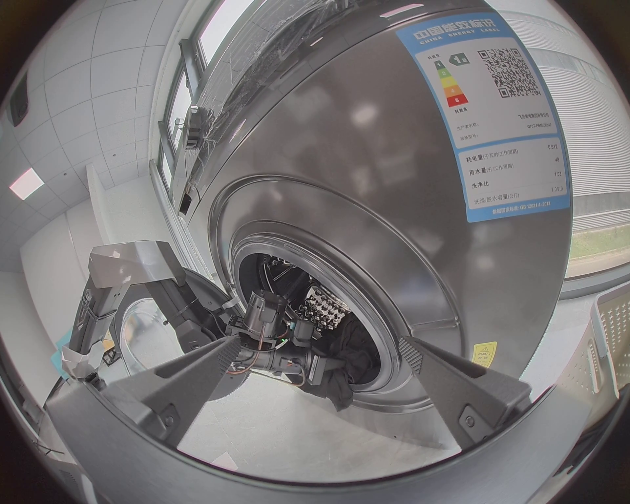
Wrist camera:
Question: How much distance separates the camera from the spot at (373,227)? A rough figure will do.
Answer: In this image, the depth of the spot at (373,227) is roughly 11 centimetres.

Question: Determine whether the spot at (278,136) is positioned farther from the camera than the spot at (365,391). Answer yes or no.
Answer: no

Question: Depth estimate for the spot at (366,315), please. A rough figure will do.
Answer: Relative to the camera, the spot at (366,315) sits at a depth of 15 centimetres.

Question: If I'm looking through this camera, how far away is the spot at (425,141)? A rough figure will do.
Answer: From the lens, the spot at (425,141) is about 7 centimetres away.

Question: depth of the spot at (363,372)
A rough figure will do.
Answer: From the viewpoint of this photo, the spot at (363,372) is 25 centimetres away.

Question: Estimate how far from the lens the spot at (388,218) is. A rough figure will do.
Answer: From where the picture was taken, the spot at (388,218) is about 10 centimetres away.

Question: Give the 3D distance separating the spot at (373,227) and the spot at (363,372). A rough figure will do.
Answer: Between the spot at (373,227) and the spot at (363,372), the distance is 27 centimetres.

